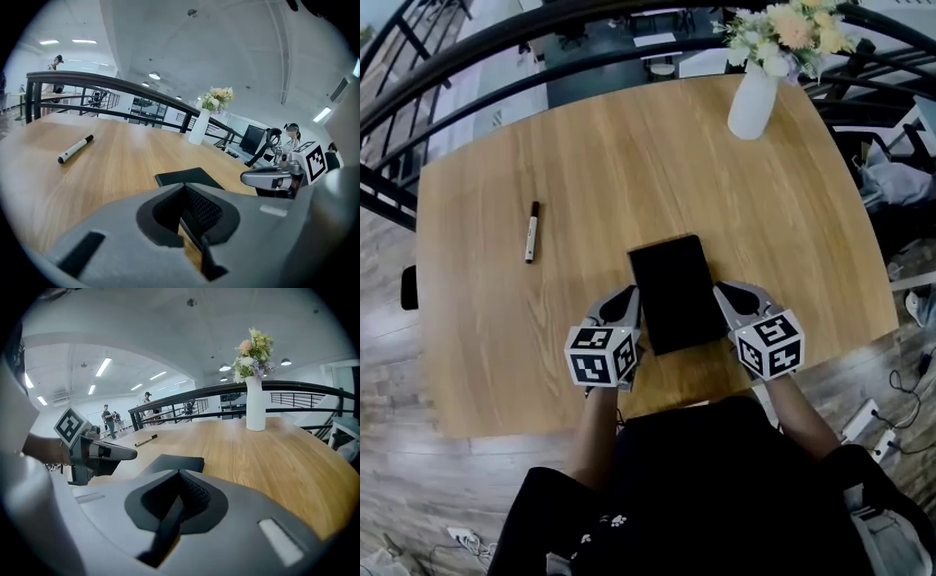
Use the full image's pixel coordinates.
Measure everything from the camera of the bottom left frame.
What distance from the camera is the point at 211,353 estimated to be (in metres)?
2.98

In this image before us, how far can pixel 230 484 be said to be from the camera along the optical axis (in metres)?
0.06

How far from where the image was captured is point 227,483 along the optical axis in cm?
6.4

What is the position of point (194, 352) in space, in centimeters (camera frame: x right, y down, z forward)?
(58.4, -316.3, 278.7)

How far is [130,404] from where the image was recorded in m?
5.59

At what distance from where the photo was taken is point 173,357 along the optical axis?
2138mm

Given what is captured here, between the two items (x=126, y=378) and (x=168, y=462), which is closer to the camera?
(x=168, y=462)

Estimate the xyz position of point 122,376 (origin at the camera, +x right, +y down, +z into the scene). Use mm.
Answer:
(-3226, -2894, 3776)

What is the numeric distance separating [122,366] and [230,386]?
4608 mm

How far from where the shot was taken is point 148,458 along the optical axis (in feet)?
0.98

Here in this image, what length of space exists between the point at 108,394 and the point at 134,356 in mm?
3166

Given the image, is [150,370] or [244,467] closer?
[244,467]

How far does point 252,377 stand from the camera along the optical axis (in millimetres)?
252

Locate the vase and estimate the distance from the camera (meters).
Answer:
(255, 407), 0.292 meters

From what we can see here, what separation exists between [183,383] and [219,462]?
5.45 metres

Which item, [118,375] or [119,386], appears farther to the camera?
[119,386]

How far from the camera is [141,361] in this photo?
10.435ft

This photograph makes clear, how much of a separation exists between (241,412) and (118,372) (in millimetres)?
5259
